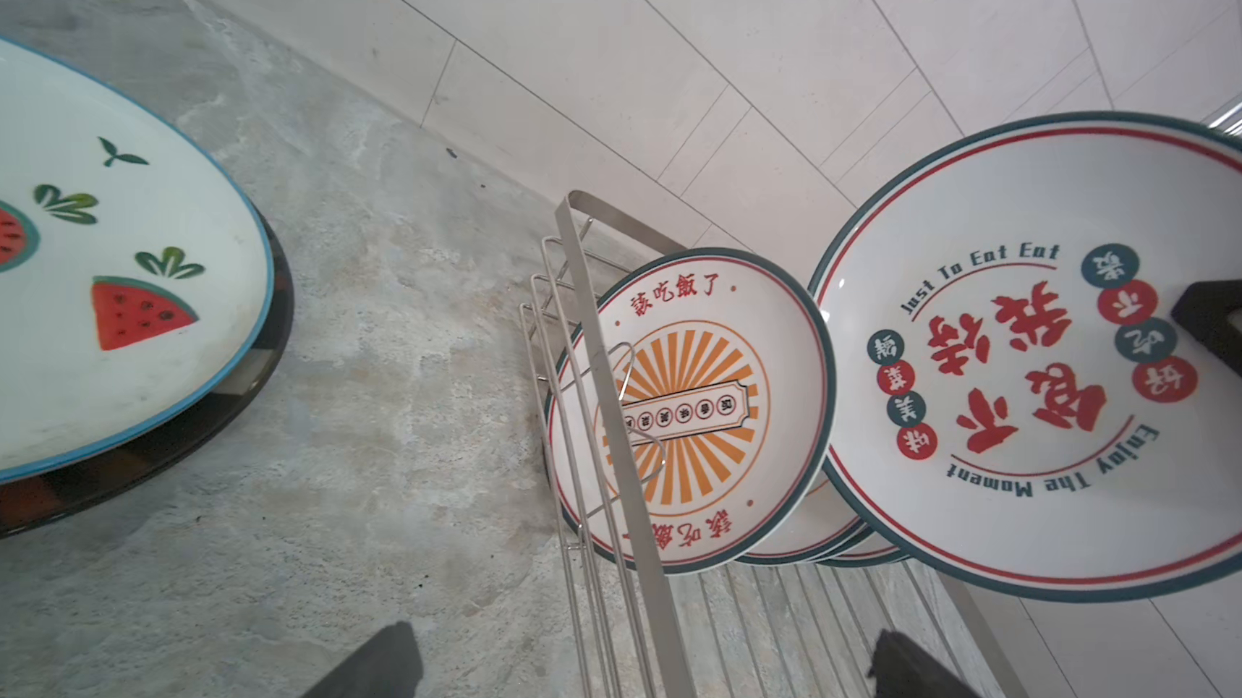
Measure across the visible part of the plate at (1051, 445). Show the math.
True span ≈ 19.2 cm
Edges: (1081, 599), (1089, 113)
Apparent span = √((1089 - 1081)² + (599 - 113)²) = 486 px
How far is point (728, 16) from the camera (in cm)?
45.9
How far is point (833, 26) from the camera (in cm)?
47.9
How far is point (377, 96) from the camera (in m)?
0.45
